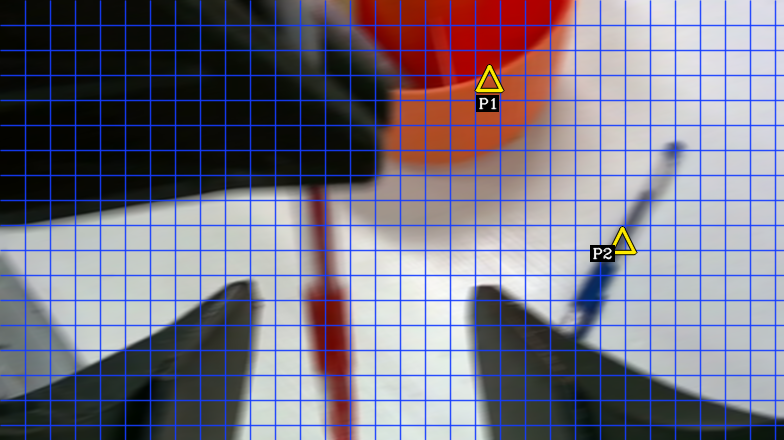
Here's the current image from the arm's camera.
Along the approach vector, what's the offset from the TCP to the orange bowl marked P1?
14.1 cm

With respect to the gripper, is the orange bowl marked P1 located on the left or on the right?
right

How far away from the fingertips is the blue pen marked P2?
22.3 cm

